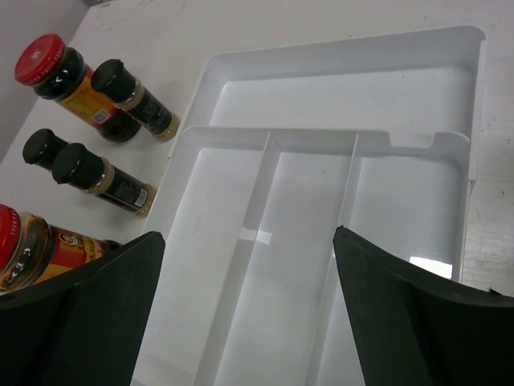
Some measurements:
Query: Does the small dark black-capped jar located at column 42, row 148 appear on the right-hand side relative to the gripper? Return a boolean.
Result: False
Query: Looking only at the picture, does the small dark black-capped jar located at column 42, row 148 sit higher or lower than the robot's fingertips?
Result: Higher
